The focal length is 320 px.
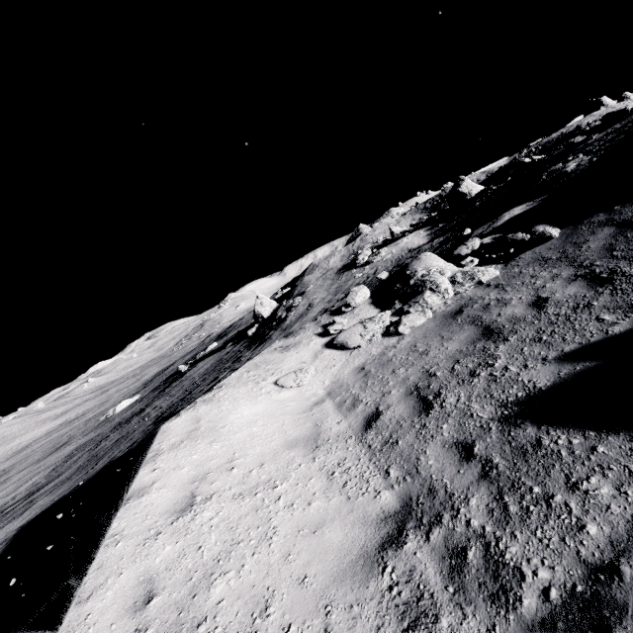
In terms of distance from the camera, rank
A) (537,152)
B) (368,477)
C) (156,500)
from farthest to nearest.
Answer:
(537,152) > (156,500) > (368,477)

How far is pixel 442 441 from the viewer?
4.52 m

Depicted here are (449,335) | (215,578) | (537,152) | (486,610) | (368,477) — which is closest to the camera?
(486,610)

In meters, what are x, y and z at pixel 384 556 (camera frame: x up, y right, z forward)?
(-2.53, 0.72, 3.34)

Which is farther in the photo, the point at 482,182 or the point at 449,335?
the point at 482,182

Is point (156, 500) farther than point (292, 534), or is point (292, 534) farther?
point (156, 500)

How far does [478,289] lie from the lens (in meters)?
8.73

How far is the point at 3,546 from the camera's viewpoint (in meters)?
21.5

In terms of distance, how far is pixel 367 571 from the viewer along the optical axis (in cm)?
323

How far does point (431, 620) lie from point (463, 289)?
784 centimetres

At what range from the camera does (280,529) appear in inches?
160

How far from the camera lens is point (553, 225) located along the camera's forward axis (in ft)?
31.1

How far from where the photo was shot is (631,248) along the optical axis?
6266mm

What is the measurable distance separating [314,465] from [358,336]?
4.77 m

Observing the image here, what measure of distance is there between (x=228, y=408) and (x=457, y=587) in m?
6.15

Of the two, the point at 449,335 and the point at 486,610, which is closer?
the point at 486,610

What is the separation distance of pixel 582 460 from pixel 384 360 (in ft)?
15.7

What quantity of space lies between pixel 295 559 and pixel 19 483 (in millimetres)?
55129

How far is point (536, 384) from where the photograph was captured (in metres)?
4.52

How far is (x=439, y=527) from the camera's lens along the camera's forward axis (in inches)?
136

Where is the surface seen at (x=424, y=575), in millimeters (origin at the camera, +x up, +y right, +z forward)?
(-2491, 1043, 3049)

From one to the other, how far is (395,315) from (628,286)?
5209 mm

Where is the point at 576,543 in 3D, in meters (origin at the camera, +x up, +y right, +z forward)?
(-1.93, 2.21, 2.70)
